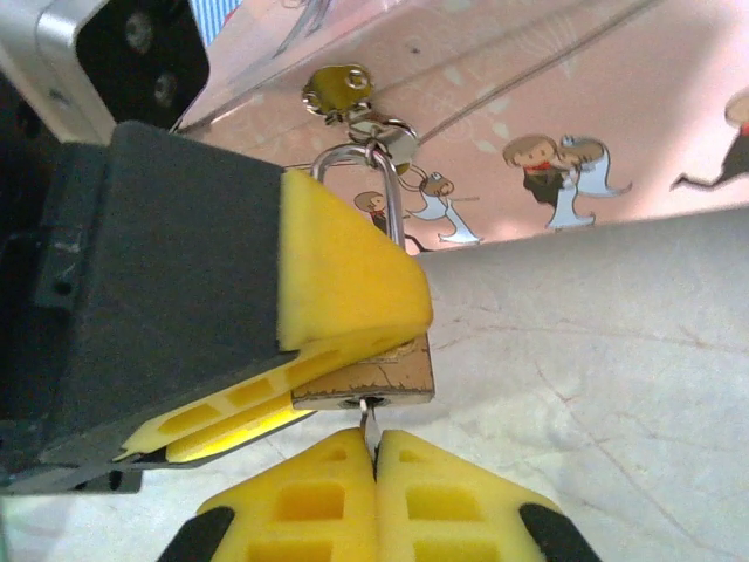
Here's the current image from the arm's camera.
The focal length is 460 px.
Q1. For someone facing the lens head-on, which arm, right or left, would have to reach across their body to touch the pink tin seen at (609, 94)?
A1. Right.

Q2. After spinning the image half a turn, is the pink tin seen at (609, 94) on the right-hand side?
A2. No.

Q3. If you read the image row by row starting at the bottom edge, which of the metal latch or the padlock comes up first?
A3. The padlock.

